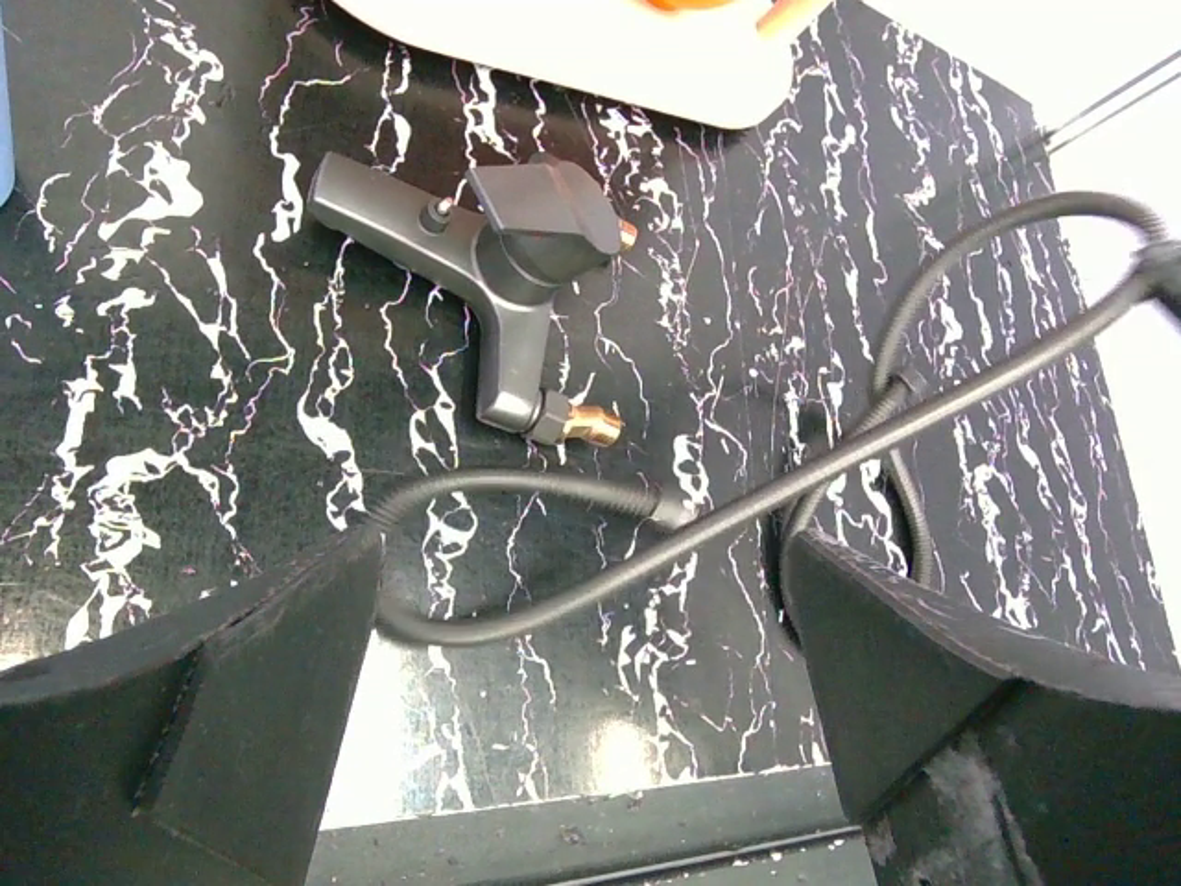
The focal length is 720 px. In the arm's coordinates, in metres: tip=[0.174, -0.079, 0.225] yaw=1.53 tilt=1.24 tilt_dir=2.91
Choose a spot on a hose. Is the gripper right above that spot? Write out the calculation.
Hose: at (408, 626)
Where the gripper would land: (361, 621)
Error right in the picture ≈ 0.023 m
Error up in the picture ≈ -0.001 m
Picture right, in the arm's axes = (cos(yaw), sin(yaw)) = (cos(1.53), sin(1.53)) = (0.041, 0.999)
Picture up, in the arm's axes = (-sin(yaw), cos(yaw)) = (-0.999, 0.041)
Move = error right · picture right + error up · picture up = 0.023 · (0.041, 0.999) + (-0.001) · (-0.999, 0.041) = (0.002, 0.023) m
New position = tip + move = (0.174, -0.079) + (0.002, 0.023) = (0.176, -0.056) m
Distance to move = √(0.002² + 0.023²) = 0.023 m
Lined up (within 0.02 m)? 0.023 ≥ 0.02, so no
